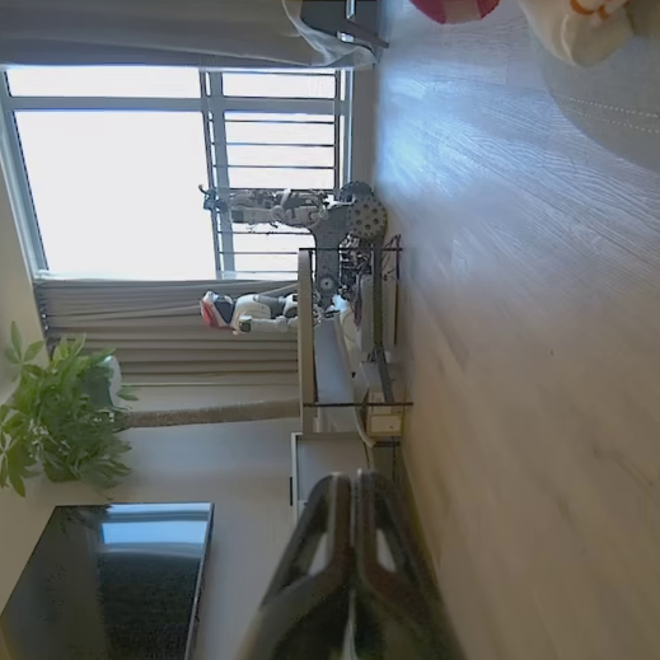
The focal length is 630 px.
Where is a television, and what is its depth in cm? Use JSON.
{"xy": [93, 627], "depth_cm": 241.1}
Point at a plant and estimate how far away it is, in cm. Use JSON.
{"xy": [57, 422], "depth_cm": 336.6}
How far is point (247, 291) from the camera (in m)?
3.594
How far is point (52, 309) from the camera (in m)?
3.876
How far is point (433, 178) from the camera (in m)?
2.118
